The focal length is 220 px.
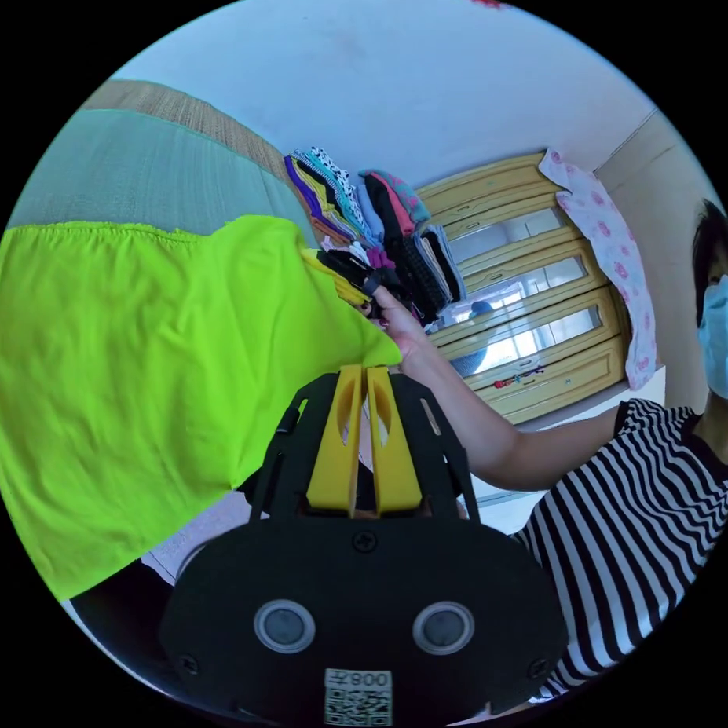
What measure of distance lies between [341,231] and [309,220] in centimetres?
17.7

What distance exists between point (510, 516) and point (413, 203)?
8.477 feet

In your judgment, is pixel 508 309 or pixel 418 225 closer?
pixel 418 225

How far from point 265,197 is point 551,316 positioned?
1842 millimetres

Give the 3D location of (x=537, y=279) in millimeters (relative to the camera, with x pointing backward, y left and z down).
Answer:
(-1252, -1271, -641)

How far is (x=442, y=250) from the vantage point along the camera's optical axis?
102.1cm

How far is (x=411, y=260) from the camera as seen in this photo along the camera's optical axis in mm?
1050

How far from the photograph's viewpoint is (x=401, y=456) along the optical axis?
73 millimetres

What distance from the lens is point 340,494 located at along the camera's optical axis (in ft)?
0.202

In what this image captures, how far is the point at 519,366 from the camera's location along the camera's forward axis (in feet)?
4.531

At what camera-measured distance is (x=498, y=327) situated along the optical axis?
4.651ft

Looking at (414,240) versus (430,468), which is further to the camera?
(414,240)

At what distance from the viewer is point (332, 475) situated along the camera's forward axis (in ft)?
0.221

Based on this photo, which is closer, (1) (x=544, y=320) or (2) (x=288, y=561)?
(2) (x=288, y=561)

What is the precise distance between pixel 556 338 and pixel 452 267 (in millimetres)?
1069

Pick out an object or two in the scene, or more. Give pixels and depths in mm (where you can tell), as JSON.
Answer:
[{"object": "lime green short sleeve", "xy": [143, 368]}, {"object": "pink cloth", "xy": [613, 250]}, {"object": "yellow wooden cabinet", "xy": [526, 306], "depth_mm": 1312}]

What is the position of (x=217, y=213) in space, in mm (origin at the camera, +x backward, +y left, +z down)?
(-321, 292, -304)

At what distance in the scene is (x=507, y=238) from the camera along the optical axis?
125.6 centimetres
